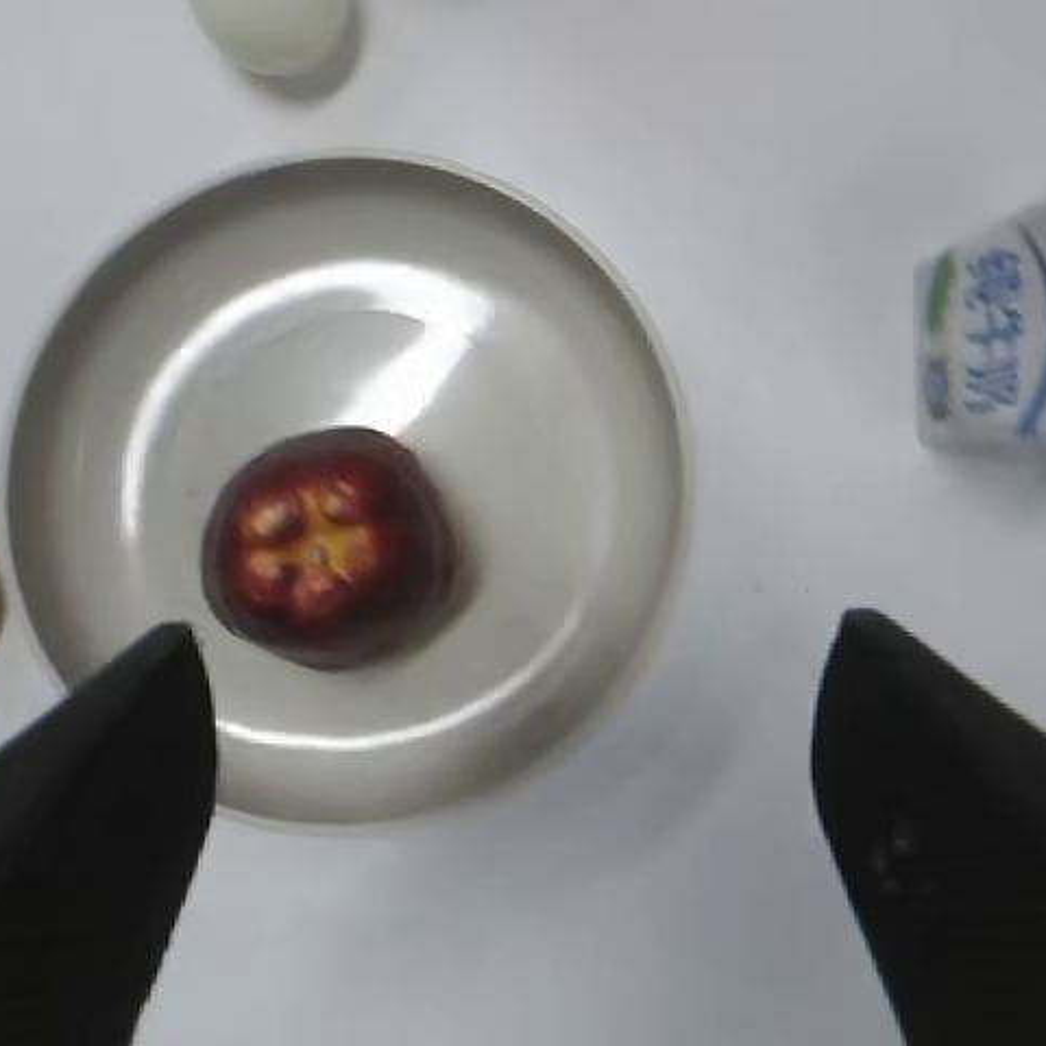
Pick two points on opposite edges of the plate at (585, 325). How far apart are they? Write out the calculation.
Physical span ≈ 19.9 cm
Edges: (91, 274), (615, 694)
Span in pixels = √((615 - 91)² + (694 - 274)²) = 672 px
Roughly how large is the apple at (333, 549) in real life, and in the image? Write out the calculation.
Physical span ≈ 6.7 cm
Edges: (211, 602), (439, 504)
Span in pixels = √((439 - 211)² + (602 - 504)²) = 248 px
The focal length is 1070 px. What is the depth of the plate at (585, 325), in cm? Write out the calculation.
Distance from the camera = focal length · physical span / span in pixels = 1070 · 19.9 / 672 = 31.7 cm
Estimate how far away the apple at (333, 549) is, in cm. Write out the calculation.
Distance from the camera = focal length · physical span / span in pixels = 1070 · 6.7 / 248 = 28.9 cm
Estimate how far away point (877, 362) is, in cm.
33.1
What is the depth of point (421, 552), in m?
0.293
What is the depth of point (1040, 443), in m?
0.330
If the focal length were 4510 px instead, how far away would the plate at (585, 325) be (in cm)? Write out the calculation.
Distance from the camera = focal length · physical span / span in pixels = 4510 · 19.9 / 672 = 133.6 cm
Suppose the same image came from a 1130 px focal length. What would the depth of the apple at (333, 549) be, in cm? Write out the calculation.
Distance from the camera = focal length · physical span / span in pixels = 1130 · 6.7 / 248 = 30.5 cm
